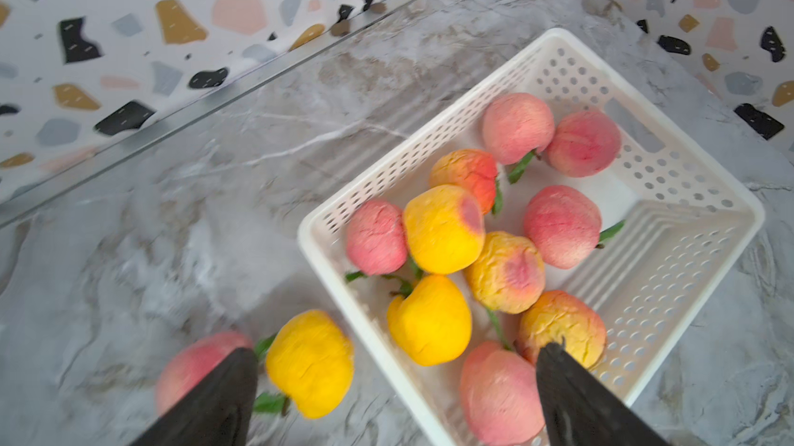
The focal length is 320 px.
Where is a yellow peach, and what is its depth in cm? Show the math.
Location: (310, 369)
Opposite edges: (281, 329), (345, 395)
Span in pixels = √((345 − 281)² + (395 − 329)²) = 92 px
True span ≈ 7.0 cm
Distance = focal length × true span ÷ span in pixels = 320 × 7.0 ÷ 92 = 24.3 cm
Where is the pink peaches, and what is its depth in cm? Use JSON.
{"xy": [194, 364], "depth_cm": 23.2}
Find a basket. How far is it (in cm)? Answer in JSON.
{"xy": [556, 40], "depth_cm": 33.6}
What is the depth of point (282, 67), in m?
0.403
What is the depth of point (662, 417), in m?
0.299
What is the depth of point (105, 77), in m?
0.317
